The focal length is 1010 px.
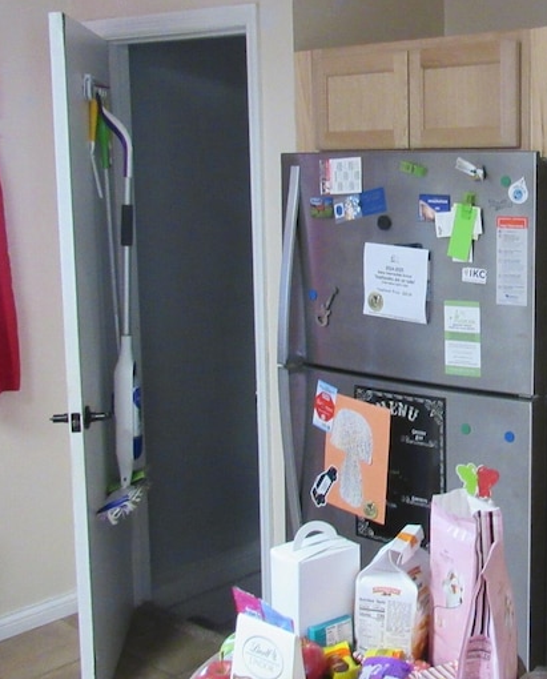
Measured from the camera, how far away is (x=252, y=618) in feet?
4.31

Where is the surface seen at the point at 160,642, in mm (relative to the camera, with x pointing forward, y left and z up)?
(3594, 396, -1058)

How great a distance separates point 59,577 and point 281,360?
1494mm

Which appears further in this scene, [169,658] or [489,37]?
[169,658]

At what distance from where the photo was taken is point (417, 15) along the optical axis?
11.2 feet

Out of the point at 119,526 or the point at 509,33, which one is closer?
the point at 509,33

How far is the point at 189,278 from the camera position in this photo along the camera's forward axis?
155 inches

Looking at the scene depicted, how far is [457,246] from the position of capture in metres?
2.42

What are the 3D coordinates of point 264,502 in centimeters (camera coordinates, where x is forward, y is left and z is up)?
(322, 3, -51)

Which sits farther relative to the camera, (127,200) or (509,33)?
(127,200)

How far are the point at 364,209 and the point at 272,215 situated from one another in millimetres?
519

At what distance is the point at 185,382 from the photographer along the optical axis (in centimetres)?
397

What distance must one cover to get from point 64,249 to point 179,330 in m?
1.08

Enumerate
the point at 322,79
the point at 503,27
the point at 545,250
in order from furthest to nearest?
the point at 503,27 → the point at 322,79 → the point at 545,250

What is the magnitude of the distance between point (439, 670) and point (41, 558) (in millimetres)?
2530

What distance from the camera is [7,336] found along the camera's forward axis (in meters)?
3.38

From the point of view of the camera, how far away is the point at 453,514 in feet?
4.59

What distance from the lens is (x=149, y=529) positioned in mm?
3885

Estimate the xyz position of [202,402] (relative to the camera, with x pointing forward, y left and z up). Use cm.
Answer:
(405, 28, -25)

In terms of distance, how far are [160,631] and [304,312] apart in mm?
1525

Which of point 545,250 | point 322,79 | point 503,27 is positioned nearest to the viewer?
point 545,250

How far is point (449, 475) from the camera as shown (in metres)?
2.52

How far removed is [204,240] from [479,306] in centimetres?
177
